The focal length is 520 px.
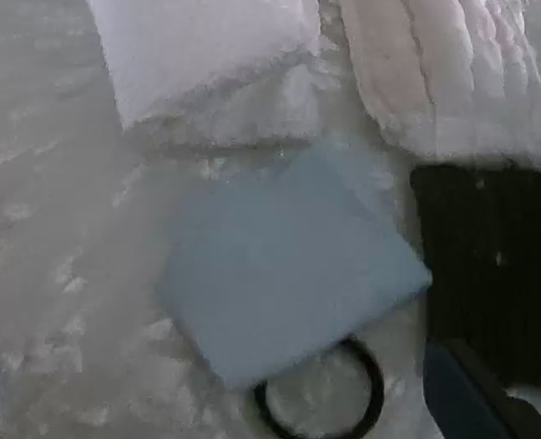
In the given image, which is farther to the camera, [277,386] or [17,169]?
[17,169]

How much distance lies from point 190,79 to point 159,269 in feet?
0.226

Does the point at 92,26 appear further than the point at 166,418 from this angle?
Yes

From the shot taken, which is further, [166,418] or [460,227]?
[460,227]

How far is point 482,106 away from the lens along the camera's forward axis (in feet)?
0.612

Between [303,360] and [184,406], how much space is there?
1.69 inches

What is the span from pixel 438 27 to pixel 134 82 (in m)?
0.125

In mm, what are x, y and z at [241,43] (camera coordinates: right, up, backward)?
(-9, 60, -168)

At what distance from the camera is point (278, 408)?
0.164m

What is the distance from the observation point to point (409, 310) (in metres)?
0.177

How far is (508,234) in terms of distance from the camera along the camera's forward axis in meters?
0.180

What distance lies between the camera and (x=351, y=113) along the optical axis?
0.206 m

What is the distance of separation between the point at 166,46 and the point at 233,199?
0.062m

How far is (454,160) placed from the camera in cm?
19.3

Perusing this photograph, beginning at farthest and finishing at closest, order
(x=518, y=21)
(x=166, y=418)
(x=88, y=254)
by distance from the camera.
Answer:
1. (x=518, y=21)
2. (x=88, y=254)
3. (x=166, y=418)

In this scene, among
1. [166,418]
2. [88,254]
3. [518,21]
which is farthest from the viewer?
[518,21]

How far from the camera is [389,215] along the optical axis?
19.0 cm

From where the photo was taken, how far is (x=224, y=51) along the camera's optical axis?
0.169 metres

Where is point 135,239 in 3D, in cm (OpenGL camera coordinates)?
(-4.9, -0.8, -18.4)

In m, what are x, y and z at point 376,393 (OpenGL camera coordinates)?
(0.037, -0.059, -0.164)

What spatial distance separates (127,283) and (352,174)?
94mm

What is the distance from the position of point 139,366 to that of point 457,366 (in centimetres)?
11.1

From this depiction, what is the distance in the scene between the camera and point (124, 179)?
193mm
